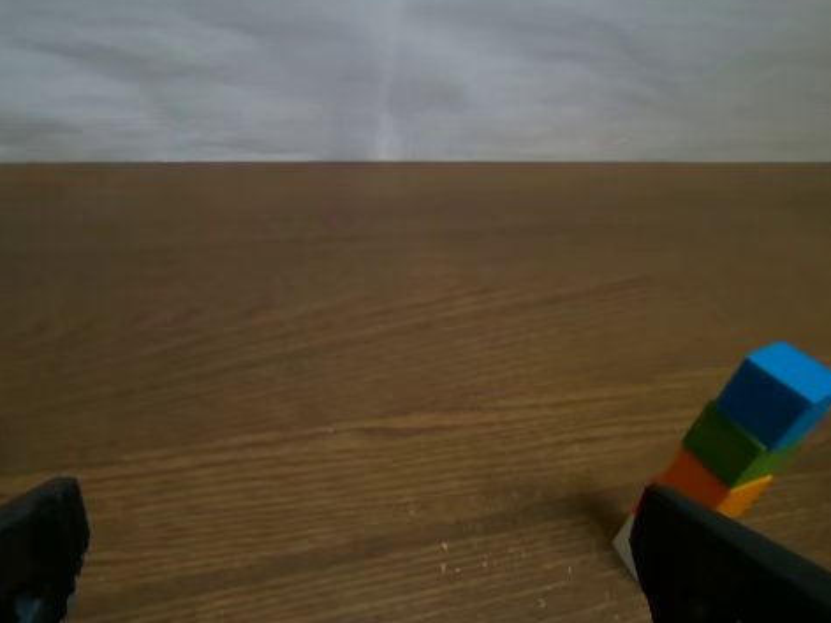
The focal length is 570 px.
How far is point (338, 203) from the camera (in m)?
0.569
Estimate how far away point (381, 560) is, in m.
0.269
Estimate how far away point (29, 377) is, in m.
0.335
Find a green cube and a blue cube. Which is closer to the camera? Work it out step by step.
Green cube: pixel (726, 447), depth: about 23.5 cm
Blue cube: pixel (780, 393), depth: about 21.1 cm
Compare the depths: 21.1 < 23.5
Closer to the camera: blue cube
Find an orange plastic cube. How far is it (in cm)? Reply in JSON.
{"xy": [687, 476], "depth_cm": 25.5}
